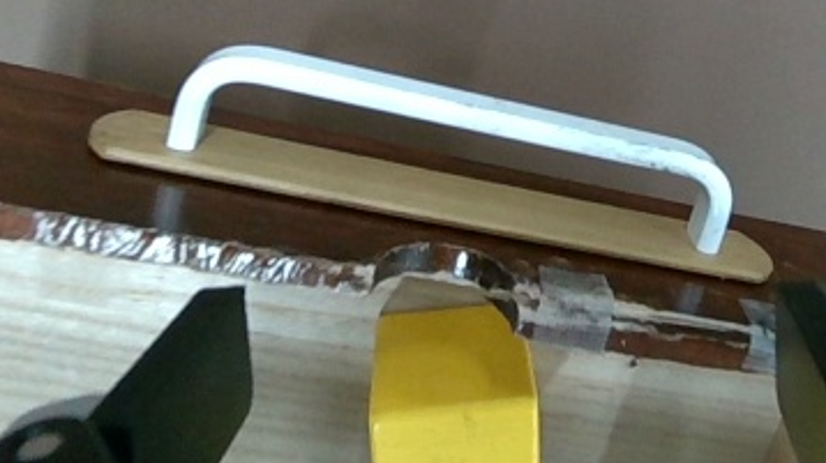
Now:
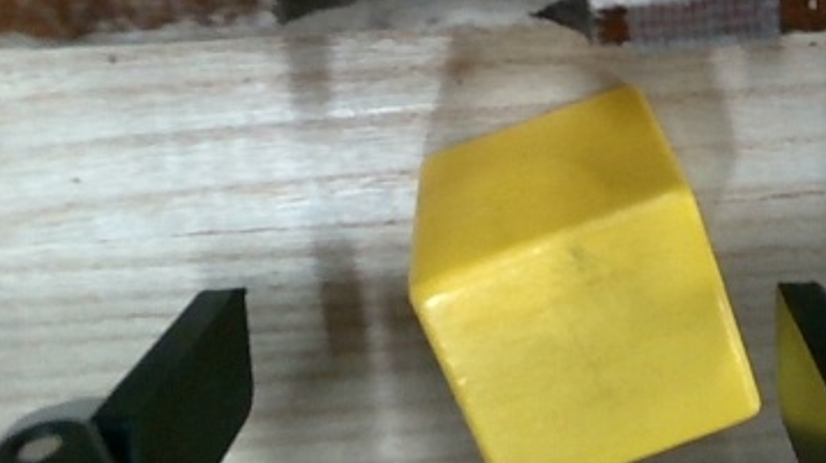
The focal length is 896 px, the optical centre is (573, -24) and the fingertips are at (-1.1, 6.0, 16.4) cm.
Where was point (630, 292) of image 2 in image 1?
[489, 445]
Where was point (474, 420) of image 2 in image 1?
out of view
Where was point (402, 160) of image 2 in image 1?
[366, 313]
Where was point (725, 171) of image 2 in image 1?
[558, 365]
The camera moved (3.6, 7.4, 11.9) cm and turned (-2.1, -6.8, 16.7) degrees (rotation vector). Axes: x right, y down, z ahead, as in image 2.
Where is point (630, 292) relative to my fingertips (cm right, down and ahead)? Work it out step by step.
Same point in image 1: (489, 445)
Lens distortion: too large to triangulate
Depth by eye ≈ 14.4 cm
Right of the camera = (x - centre x) * depth / focal length = (630 - 573) * 14.4 / 896 = 0.9 cm
Down from the camera = (y - centre y) * depth / focal length = (292 - (-24)) * 14.4 / 896 = 5.1 cm
From the fingertips = (right, down, depth) - fingertips = (0.9, 5.1, 14.4) - (-1.1, 6.0, 16.4) = (2.0, -0.9, -2.0) cm
Is that point where the fingertips would close? maybe
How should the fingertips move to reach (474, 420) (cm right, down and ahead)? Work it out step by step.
Same point in image 1: out of view, so can't triangulate
Depth by eye ≈ 14.9 cm
Right of the camera = (x - centre x) * depth / focal length = (474 - 573) * 14.9 / 896 = -1.6 cm
Down from the camera = (y - centre y) * depth / focal length = (420 - (-24)) * 14.9 / 896 = 7.4 cm
From the fingertips = (right, down, depth) - fingertips = (-1.6, 7.4, 14.9) - (-1.1, 6.0, 16.4) = (-0.5, 1.4, -1.5) cm
Is that point where the fingertips would close? maybe
